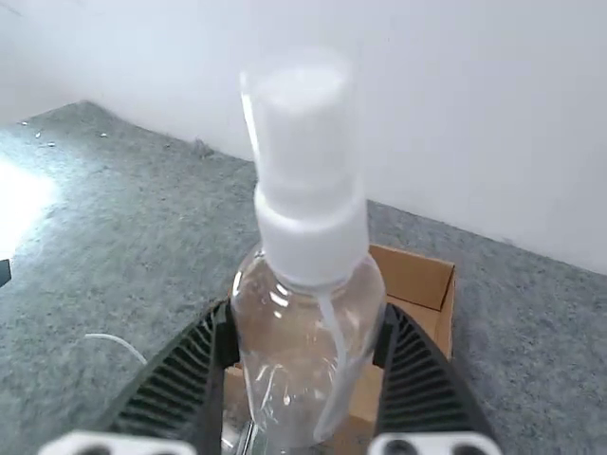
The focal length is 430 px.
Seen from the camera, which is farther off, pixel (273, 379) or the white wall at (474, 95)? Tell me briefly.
The white wall at (474, 95) sits farther back.

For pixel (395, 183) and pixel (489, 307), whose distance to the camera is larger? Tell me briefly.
pixel (395, 183)

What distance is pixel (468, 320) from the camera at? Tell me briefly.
Looks like 44.3 centimetres.

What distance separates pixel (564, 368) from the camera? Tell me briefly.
That's 40.3 centimetres.

